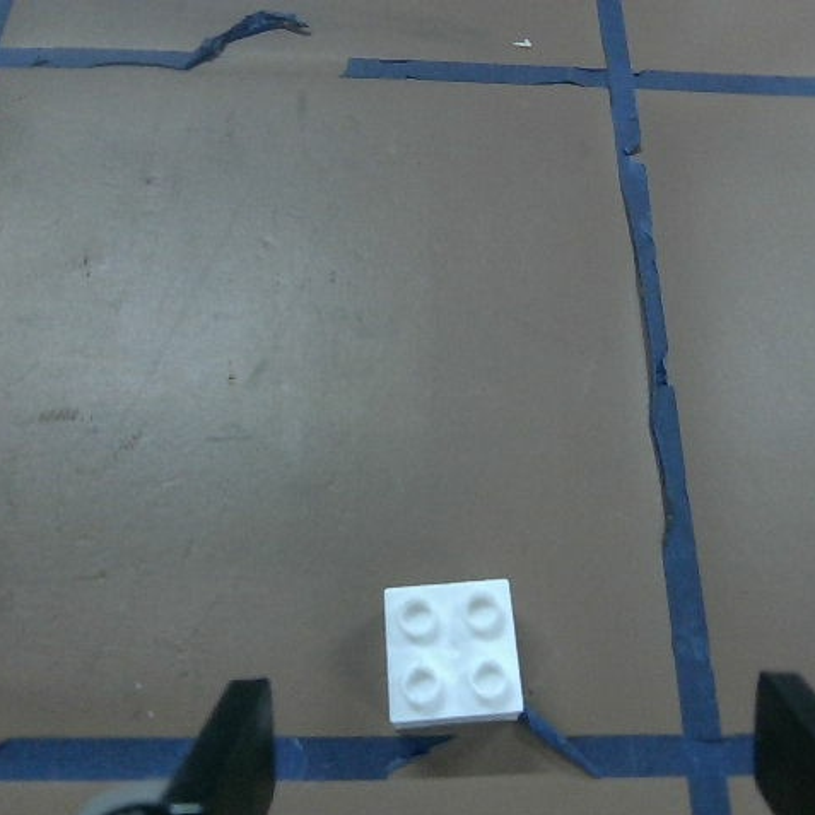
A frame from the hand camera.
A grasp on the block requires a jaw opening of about 3.1 centimetres.
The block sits 19.0 centimetres from the camera.
